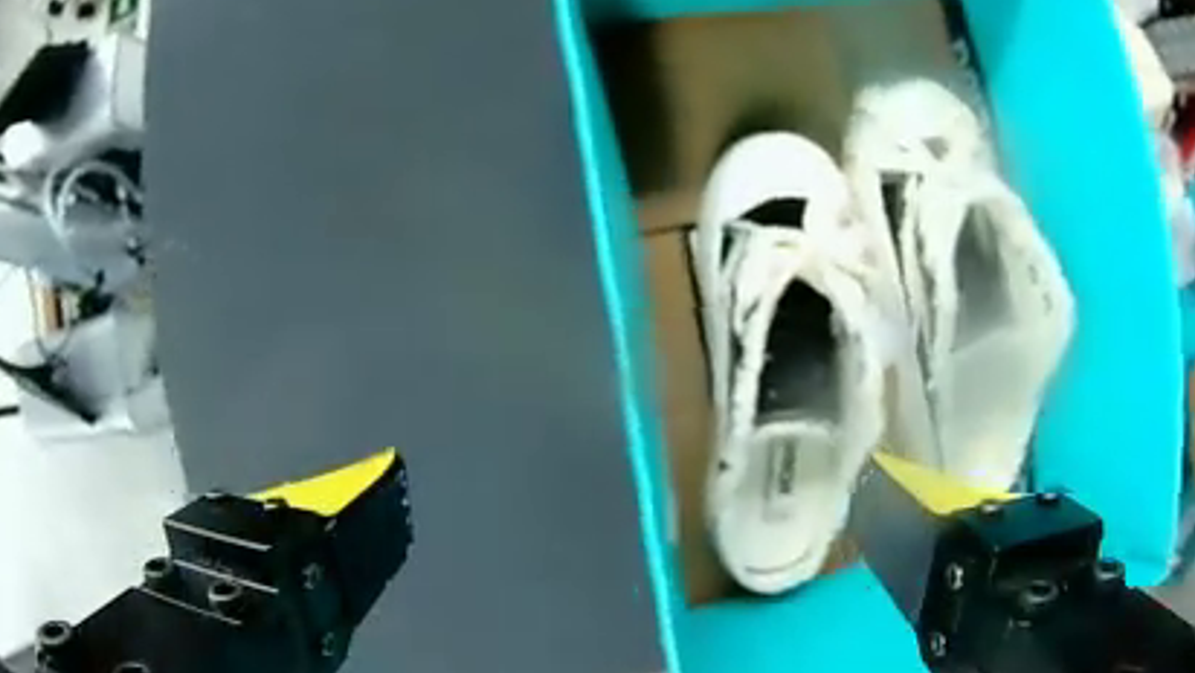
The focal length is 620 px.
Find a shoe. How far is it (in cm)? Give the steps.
Pixel: (784, 248)
Edges: (711, 366), (879, 359)
Size in pixels = sqrt((879 - 711)**2 + (366 - 359)**2) = 168 px
Real size ~ 8.4 cm
Depth = focal length * real size / size in pixels = 620 * 8.4 / 168 = 31.0 cm
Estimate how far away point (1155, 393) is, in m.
0.24
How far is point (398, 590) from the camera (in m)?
0.36
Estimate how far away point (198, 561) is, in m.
0.07
